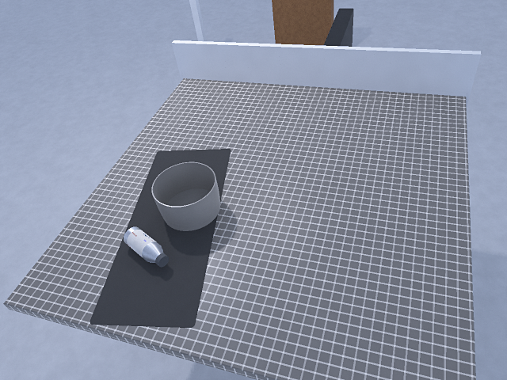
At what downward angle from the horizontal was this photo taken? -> 44 deg
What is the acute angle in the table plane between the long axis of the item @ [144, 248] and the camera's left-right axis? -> 43 deg
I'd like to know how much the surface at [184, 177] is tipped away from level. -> 88 deg
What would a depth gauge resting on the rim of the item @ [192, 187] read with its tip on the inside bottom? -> 9.4 centimeters
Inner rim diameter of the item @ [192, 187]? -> 16.2 centimeters
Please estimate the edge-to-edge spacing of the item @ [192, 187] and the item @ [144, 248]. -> 6.2 centimeters
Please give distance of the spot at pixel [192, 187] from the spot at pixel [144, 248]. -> 25.7 centimeters
